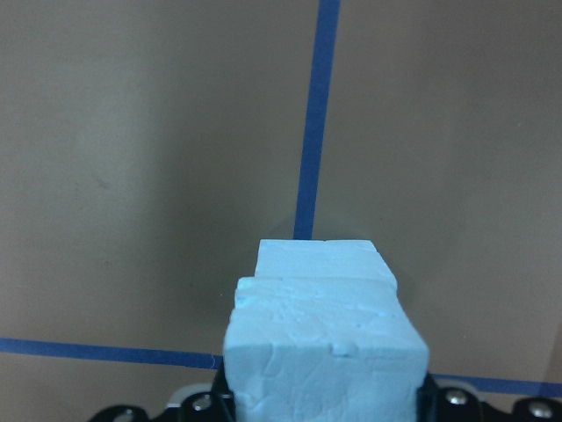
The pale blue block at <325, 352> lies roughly 0.036 m from the fingertips.
